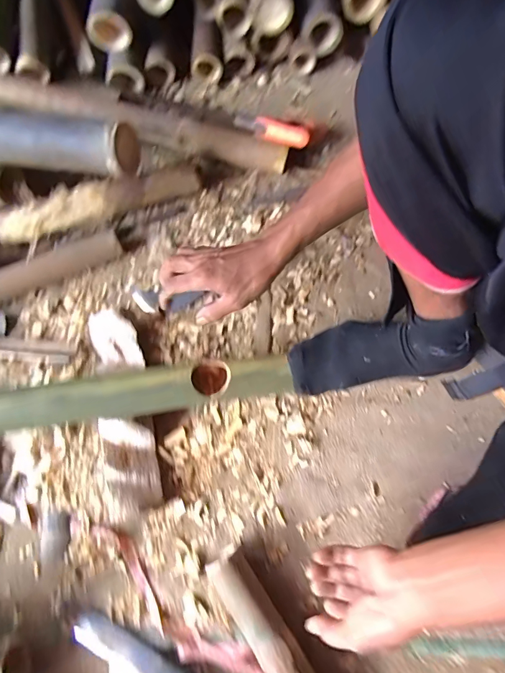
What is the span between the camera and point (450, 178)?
22.1cm

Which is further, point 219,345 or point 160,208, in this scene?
point 160,208

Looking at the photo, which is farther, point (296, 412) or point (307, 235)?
point (296, 412)

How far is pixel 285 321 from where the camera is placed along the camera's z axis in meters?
0.642

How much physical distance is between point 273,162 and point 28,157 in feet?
1.297

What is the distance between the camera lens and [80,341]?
0.641m

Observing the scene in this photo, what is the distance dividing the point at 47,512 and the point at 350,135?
804 mm

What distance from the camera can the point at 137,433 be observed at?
1.823 ft

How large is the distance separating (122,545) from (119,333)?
0.294 m

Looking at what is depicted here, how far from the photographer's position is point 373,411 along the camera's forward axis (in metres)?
0.590

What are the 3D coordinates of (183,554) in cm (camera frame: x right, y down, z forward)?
(-9.3, 29.1, 53.5)

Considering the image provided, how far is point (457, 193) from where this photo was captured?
8.93 inches

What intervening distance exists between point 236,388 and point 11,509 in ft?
1.179

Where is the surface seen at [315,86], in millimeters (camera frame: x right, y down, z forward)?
(125, -495, 794)

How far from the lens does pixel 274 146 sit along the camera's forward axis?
702 millimetres

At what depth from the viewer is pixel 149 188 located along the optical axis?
68.9cm

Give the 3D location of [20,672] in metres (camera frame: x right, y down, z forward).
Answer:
(-0.269, 0.389, 0.464)

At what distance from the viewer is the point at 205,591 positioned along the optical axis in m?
0.515

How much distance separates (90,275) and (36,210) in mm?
134

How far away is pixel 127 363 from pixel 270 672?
0.429 meters

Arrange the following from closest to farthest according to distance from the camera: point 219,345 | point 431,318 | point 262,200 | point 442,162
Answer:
1. point 442,162
2. point 431,318
3. point 219,345
4. point 262,200

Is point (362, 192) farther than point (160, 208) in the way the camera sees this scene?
No

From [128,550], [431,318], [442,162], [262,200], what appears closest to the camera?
[442,162]
